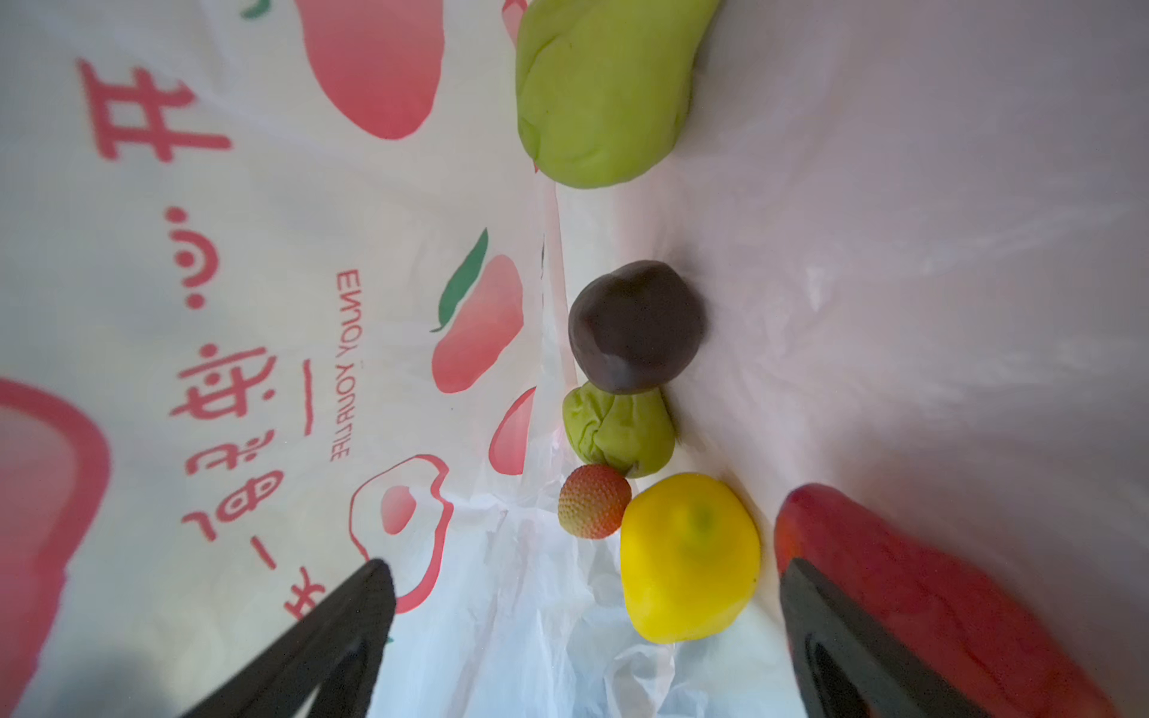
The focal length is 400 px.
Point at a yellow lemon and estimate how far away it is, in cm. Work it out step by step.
Pixel: (687, 556)
Opposite edges: (620, 565), (762, 547)
Apparent size = √((762 - 620)² + (565 - 547)²) = 143 px
Actual size ≈ 6.3 cm
Distance from the camera = focal length × actual size / apparent size = 400 × 6.3 / 143 = 17.6 cm
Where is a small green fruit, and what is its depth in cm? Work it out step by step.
Pixel: (617, 439)
Opposite edges: (564, 425), (676, 436)
Apparent size = √((676 - 564)² + (436 - 425)²) = 113 px
Actual size ≈ 6.6 cm
Distance from the camera = focal length × actual size / apparent size = 400 × 6.6 / 113 = 23.4 cm
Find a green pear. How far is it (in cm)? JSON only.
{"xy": [604, 94], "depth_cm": 13.3}
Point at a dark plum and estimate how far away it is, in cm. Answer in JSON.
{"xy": [634, 326], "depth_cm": 16.9}
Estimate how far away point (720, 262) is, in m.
0.160
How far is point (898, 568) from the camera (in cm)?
9.3
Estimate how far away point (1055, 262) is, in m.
0.070
